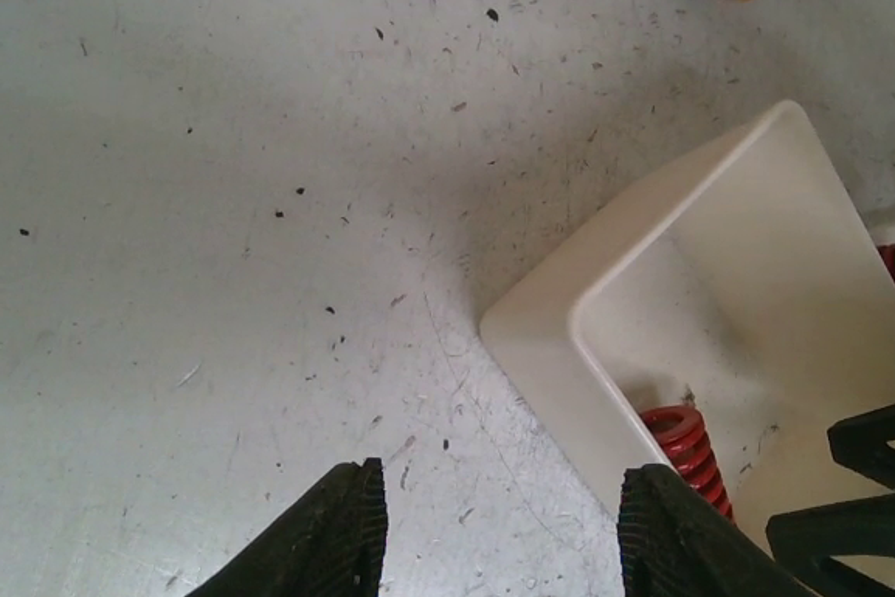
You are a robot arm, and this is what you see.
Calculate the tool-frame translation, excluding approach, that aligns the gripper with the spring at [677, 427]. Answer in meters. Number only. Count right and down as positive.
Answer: (+0.058, +0.064)
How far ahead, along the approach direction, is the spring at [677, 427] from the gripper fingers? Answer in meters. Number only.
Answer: 0.098
